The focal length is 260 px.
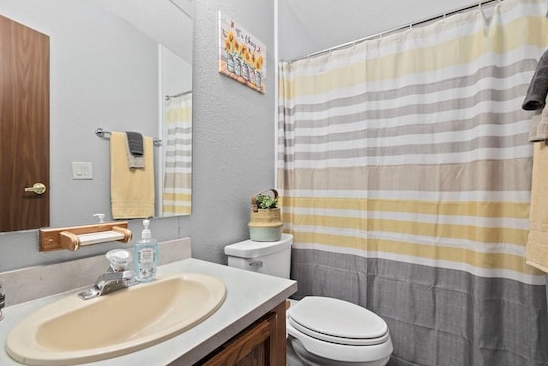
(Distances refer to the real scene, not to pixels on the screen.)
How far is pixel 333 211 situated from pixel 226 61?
97cm

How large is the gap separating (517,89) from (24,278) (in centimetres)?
178

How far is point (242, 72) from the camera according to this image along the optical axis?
1372 millimetres

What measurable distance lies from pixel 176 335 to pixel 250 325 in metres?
0.19

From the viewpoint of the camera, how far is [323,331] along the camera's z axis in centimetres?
104

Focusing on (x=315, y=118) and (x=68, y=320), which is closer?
(x=68, y=320)

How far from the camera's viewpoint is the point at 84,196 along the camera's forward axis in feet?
2.41

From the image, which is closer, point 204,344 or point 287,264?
point 204,344

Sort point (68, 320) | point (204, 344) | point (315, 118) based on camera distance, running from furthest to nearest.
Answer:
point (315, 118) > point (68, 320) > point (204, 344)

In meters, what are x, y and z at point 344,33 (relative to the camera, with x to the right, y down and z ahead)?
(0.54, -1.15, 2.09)

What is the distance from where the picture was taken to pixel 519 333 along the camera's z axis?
1.08 m

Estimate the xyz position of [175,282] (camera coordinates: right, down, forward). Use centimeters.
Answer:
(-29, 30, 78)

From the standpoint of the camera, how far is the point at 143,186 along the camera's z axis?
891 millimetres

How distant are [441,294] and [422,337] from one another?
0.78ft

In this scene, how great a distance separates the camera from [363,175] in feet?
4.74

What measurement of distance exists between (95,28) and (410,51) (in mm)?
1354

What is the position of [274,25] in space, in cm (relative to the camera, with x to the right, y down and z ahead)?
(0, -99, 170)

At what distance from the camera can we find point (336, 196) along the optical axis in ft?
5.01

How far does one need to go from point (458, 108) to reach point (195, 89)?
3.92ft

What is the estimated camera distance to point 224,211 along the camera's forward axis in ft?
4.12

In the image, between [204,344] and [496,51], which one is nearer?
[204,344]

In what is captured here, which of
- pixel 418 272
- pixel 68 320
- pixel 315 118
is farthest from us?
pixel 315 118

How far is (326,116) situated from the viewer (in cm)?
158
